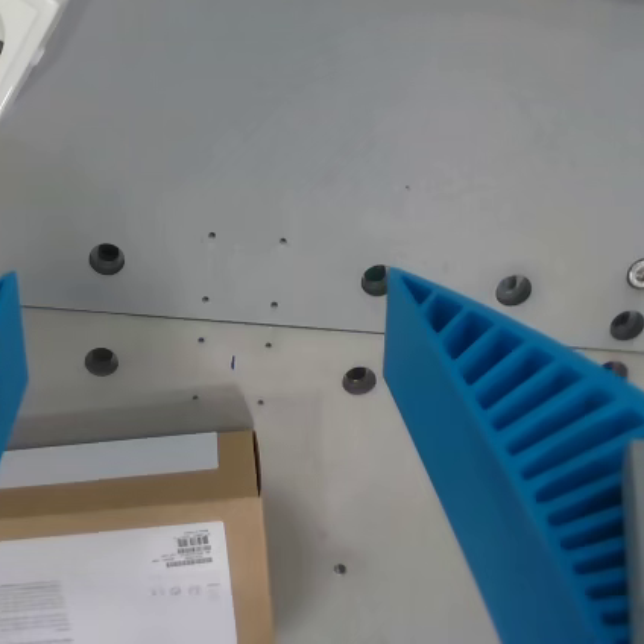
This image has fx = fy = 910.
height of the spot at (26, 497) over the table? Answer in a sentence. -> Its height is 1.9 inches.
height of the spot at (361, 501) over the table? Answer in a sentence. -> Its height is 0.0 inches.
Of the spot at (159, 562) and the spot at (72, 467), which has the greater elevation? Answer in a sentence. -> It's the spot at (159, 562).
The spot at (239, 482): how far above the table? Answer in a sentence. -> It's 2.0 inches up.
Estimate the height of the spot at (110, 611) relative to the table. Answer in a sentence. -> It's 2.5 inches up.
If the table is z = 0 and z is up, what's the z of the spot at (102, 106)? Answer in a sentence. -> It's 0.0 inches up.
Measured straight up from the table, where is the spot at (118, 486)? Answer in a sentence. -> It's 1.8 inches up.
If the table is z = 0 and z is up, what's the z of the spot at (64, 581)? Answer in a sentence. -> Its height is 2.5 inches.
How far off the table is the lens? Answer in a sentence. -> The camera is at 16.9 inches.
